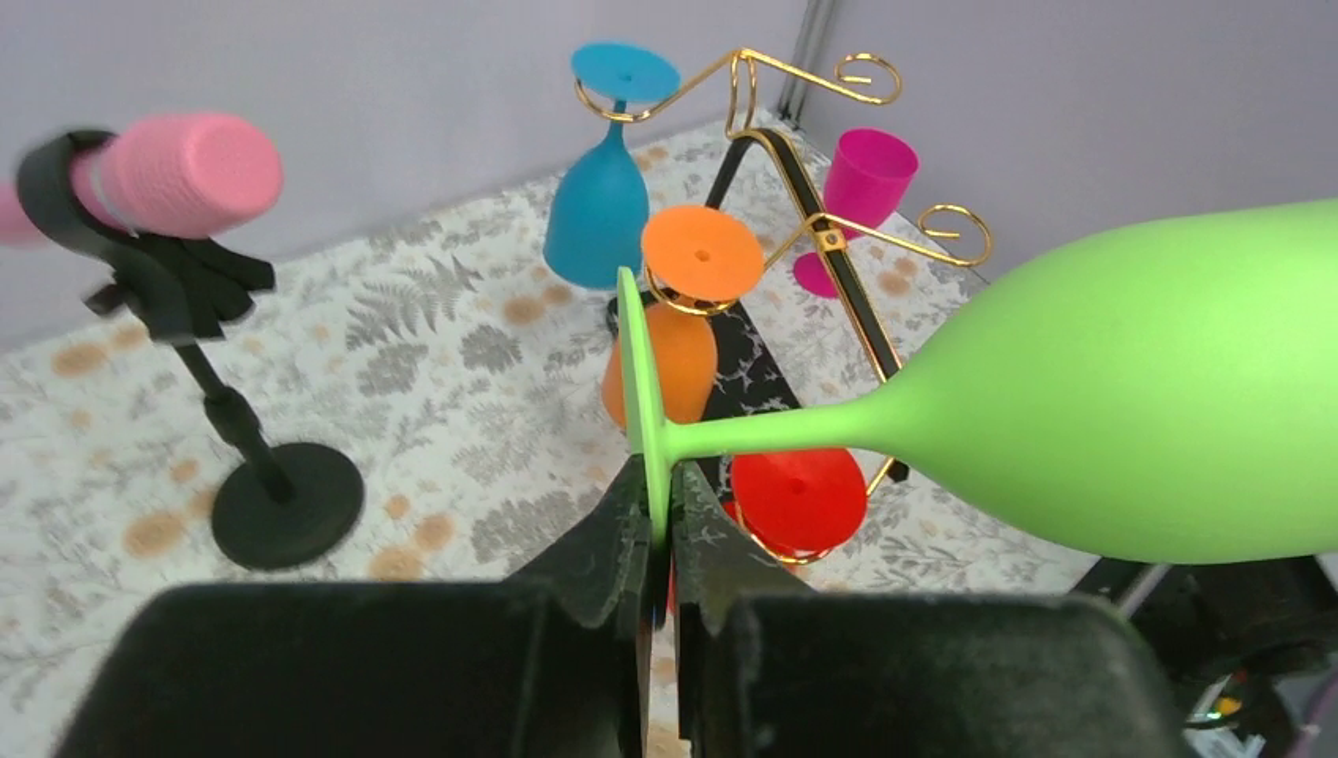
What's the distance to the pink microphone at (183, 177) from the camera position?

23.6 cm

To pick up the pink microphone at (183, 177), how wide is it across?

4.5 cm

